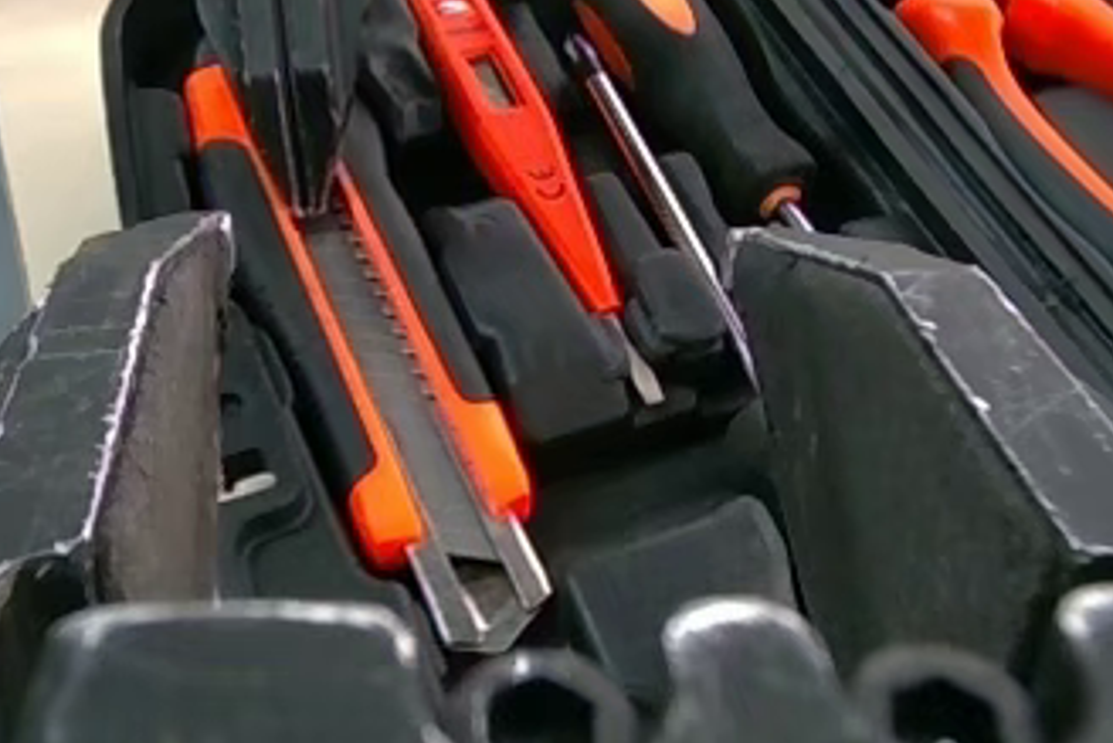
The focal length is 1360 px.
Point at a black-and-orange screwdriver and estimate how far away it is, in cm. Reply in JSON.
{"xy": [653, 28], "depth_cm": 28.2}
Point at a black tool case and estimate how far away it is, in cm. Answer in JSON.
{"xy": [646, 493], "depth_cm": 22.8}
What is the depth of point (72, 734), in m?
0.060
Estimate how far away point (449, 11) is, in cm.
28.9
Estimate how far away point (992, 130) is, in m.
0.257
